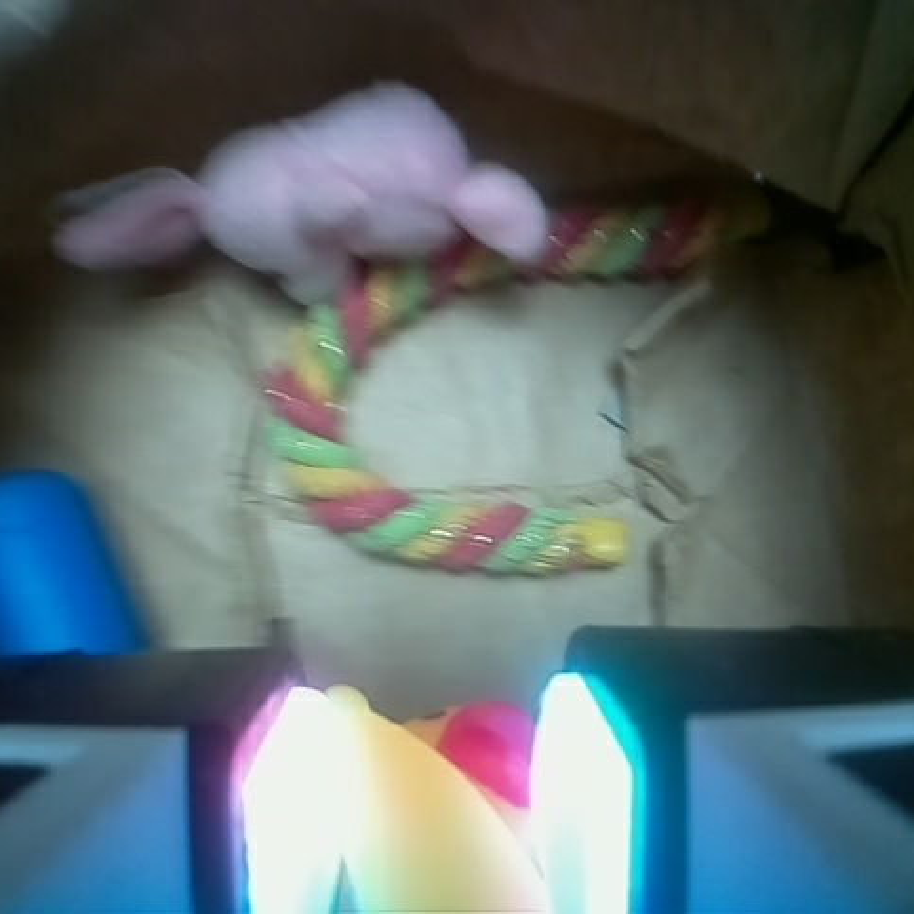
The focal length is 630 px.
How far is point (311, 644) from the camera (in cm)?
16.5
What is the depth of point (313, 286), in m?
0.158
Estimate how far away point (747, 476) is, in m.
0.170
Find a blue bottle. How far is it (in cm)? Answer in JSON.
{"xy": [31, 564], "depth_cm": 13.8}
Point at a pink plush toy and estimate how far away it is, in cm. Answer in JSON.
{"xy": [326, 181], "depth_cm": 13.5}
